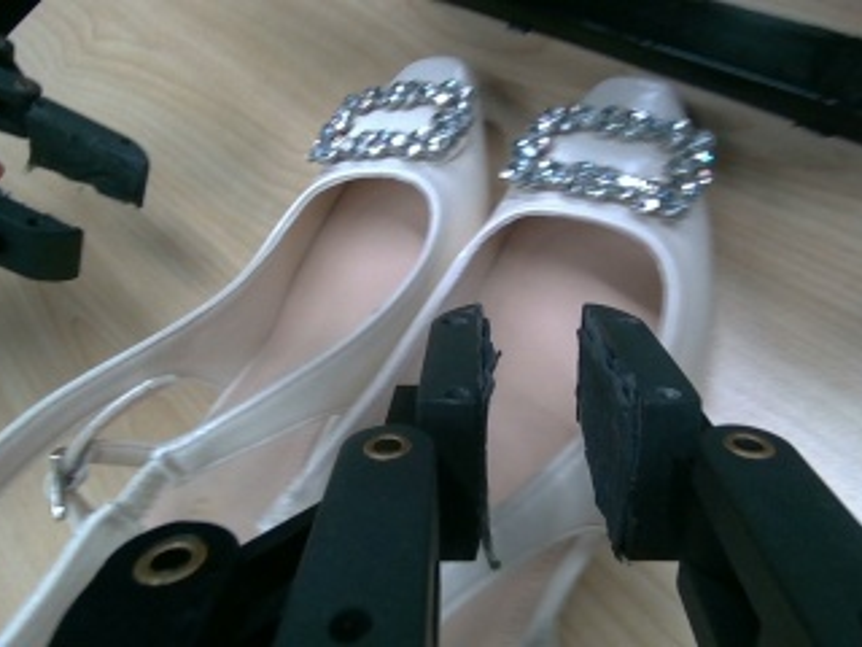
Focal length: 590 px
**So how long's the rhinestone buckle seen at x=661, y=195?**
Around 5.5 centimetres

